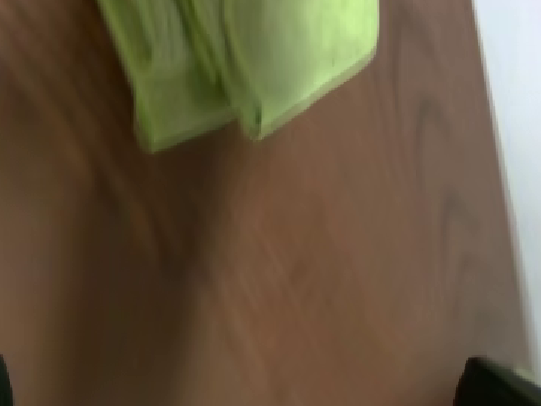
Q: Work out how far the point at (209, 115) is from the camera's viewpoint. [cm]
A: Roughly 25.9 centimetres from the viewpoint.
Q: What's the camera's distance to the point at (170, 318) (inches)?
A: About 11.6 inches.
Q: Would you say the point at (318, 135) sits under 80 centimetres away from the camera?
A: Yes
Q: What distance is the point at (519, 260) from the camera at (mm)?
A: The depth is 680 millimetres.
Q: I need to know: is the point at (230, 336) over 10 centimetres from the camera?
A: Yes
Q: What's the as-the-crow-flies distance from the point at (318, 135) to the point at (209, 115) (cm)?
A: Estimated: 11.3 centimetres.
